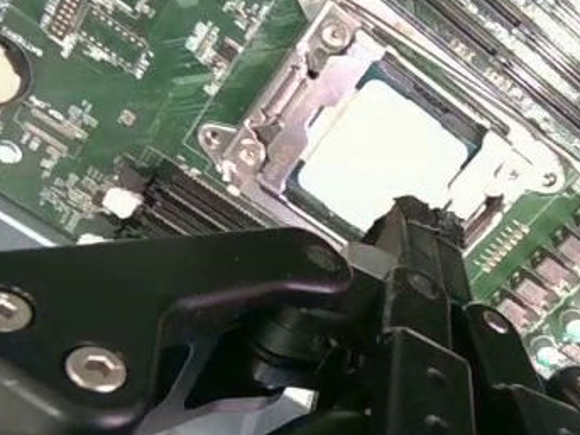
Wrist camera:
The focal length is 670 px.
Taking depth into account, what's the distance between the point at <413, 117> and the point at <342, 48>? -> Approximately 29 mm.
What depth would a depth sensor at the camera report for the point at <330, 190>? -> Approximately 216 mm.
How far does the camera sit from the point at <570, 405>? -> Approximately 106 mm.
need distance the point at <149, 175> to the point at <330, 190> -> Approximately 56 mm.
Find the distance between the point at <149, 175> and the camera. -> Approximately 217 mm.
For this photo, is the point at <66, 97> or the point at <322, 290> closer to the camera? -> The point at <322, 290>.
